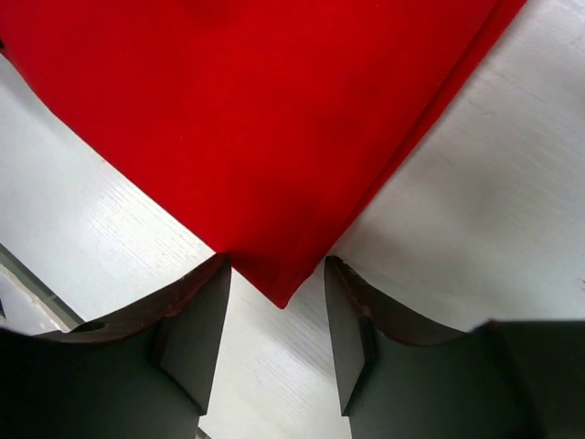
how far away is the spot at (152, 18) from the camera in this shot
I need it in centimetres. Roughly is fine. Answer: Approximately 14 centimeters
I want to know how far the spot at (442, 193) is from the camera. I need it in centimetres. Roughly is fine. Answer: Approximately 11 centimeters
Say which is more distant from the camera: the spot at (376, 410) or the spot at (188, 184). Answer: The spot at (188, 184)
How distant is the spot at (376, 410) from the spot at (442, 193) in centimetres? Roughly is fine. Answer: Approximately 7 centimeters
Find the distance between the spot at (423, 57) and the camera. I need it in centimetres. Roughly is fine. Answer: Approximately 9 centimeters
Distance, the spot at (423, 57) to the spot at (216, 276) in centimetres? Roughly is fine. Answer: Approximately 9 centimeters
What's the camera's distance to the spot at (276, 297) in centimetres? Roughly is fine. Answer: Approximately 17 centimeters
